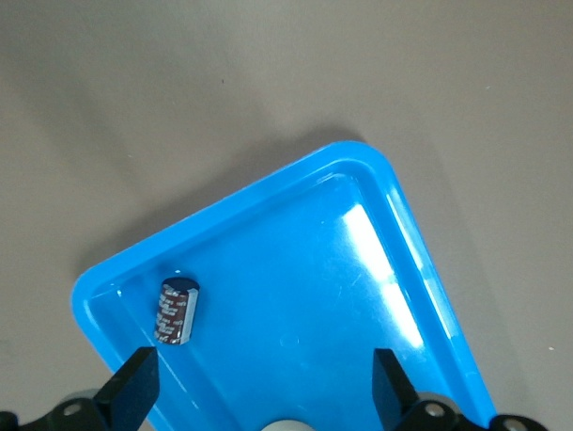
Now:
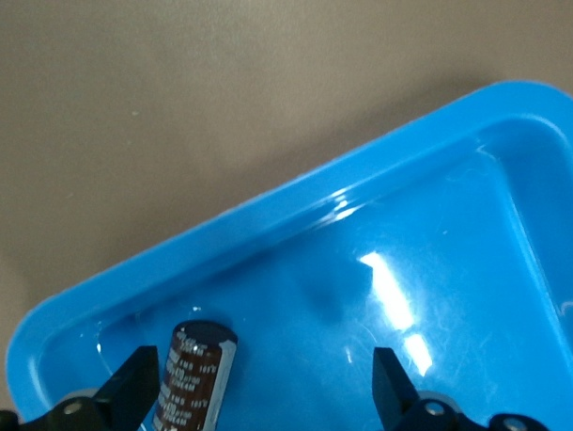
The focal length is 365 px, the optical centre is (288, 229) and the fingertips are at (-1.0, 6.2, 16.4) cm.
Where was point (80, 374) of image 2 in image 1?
[110, 309]
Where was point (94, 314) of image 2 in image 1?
[116, 276]
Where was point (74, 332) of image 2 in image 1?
[106, 285]
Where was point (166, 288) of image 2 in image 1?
[157, 260]
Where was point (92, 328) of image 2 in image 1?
[116, 283]
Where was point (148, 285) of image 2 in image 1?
[146, 259]
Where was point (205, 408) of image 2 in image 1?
[181, 325]
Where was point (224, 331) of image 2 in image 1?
[192, 283]
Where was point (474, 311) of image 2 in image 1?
[344, 268]
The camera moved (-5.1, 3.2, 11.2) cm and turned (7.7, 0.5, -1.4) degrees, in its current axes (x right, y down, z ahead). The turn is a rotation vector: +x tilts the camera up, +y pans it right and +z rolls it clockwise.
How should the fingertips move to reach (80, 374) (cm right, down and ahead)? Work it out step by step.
Same point in image 1: (110, 309)
Lens distortion: small, but the point shifts too little to triangulate reliably
Depth ≈ 16.7 cm
Right of the camera = (x - centre x) · depth / focal length = (80 - 288) · 16.7 / 365 = -9.5 cm
Down from the camera = (y - centre y) · depth / focal length = (374 - 229) · 16.7 / 365 = 6.6 cm
From the fingertips = (right, down, depth) - fingertips = (-9.5, 6.6, 16.7) - (-1.0, 6.2, 16.4) = (-8.5, 0.4, 0.3) cm
Would the fingertips close on that exact spot? no
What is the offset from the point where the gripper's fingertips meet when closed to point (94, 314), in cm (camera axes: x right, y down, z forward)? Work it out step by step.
Same point in image 1: (116, 276)
Lens distortion: small
Without the rotation = (116, 276) rotated by (-7.7, -0.5, 1.4) degrees = (106, 323)
Disparity in x = 106 - 94 = 12 px
Pixels from centre = 106 - 288 = -182 px
Depth = (focal length · move right - pixels from centre · move ahead) / disparity = (365 · (-5.1) - (-182) · 11.2) / 12 = (-1861.5 - (-2038.4)) / 12 = 176.9 / 12 = 14.7 cm
Right of the camera = (x - centre x) · depth / focal length = (94 - 288) · 14.7 / 365 = -7.8 cm
Down from the camera = (y - centre y) · depth / focal length = (314 - 229) · 14.7 / 365 = 3.4 cm
From the fingertips = (right, down, depth) - fingertips = (-7.8, 3.4, 14.7) - (-1.0, 6.2, 16.4) = (-6.8, -2.8, -1.7) cm
Would the fingertips close on that exact spot? no
